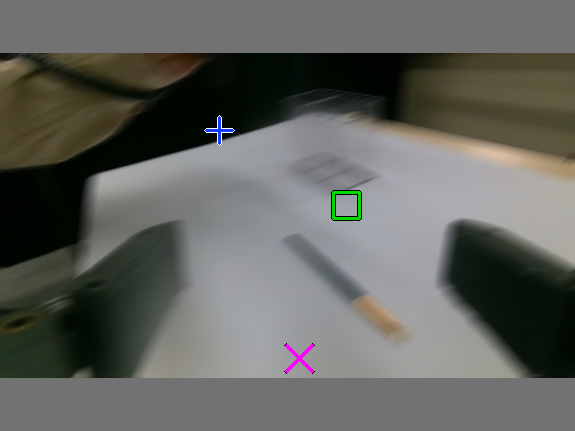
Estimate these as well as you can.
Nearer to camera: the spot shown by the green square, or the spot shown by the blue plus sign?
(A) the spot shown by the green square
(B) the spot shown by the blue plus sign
A
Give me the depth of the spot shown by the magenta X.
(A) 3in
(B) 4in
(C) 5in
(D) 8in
D
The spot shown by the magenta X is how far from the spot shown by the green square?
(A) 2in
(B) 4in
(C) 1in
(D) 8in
D
